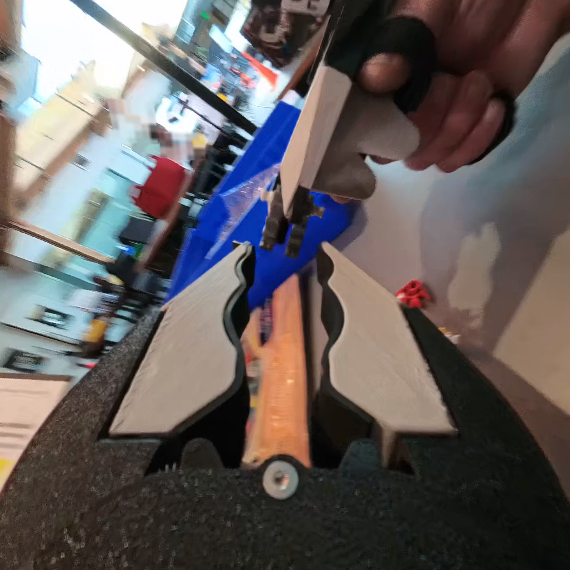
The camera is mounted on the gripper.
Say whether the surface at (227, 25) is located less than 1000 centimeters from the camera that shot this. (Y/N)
Y.

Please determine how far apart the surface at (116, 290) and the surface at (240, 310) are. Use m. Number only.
4.80

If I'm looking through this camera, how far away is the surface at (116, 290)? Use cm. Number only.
432

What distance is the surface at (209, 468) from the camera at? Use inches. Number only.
2

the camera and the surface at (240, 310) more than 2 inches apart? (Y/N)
Y.

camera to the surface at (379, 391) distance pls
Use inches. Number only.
3

